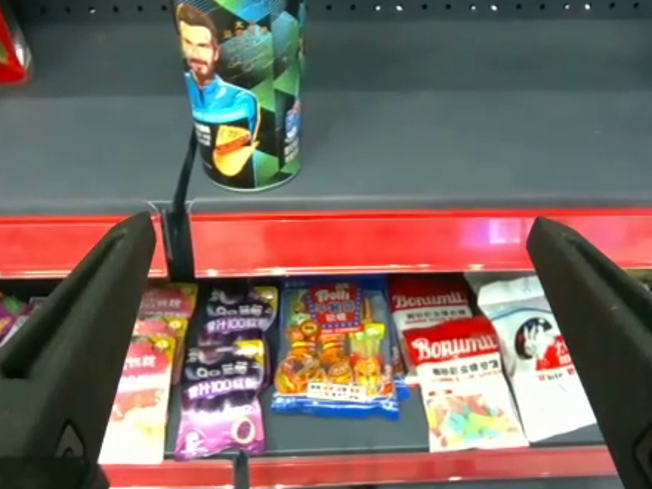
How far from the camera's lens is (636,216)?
313 millimetres

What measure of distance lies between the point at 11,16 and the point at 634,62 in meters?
0.560

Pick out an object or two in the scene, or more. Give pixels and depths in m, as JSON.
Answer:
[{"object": "teal can", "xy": [241, 76], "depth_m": 0.258}]

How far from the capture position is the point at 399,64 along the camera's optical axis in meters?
0.445

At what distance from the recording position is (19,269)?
306 millimetres

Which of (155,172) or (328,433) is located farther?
(328,433)

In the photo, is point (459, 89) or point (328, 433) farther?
point (328, 433)

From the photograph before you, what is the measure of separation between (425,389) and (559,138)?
0.390 meters

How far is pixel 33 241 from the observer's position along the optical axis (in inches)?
11.80

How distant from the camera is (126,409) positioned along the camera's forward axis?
609 mm

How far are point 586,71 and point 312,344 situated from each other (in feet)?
1.464

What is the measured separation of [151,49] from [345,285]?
422mm

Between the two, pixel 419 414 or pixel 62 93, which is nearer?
pixel 62 93

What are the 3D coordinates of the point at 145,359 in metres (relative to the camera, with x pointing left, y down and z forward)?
(0.244, 0.156, 0.641)

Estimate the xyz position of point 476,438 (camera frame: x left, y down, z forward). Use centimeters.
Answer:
(-19.0, 24.7, 62.0)

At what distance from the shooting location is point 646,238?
1.045 feet

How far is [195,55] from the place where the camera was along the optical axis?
25.4cm

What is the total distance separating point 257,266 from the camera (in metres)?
0.306
